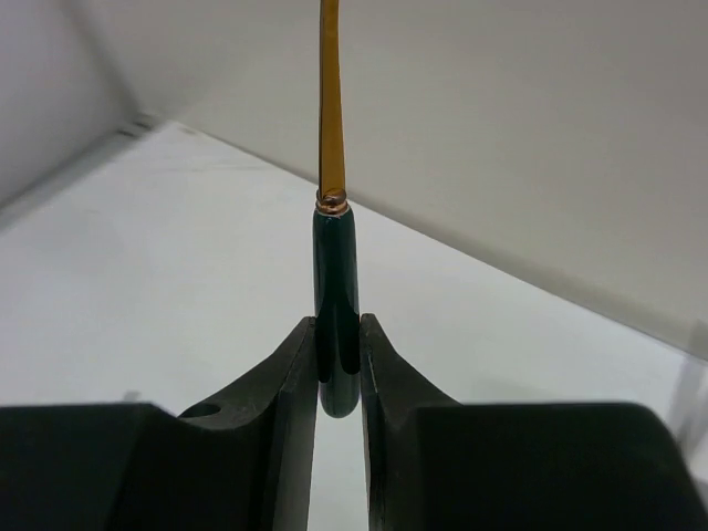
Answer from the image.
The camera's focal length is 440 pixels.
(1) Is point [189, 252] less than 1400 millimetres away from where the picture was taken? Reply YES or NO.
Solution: YES
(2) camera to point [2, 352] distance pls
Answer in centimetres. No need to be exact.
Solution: Looks like 48 centimetres.
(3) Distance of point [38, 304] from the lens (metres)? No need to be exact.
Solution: 0.52 metres, roughly.
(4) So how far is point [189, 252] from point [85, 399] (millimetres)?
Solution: Approximately 199 millimetres.
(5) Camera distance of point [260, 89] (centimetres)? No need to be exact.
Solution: It's 53 centimetres away.
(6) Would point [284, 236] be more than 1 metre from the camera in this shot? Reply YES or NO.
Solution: NO
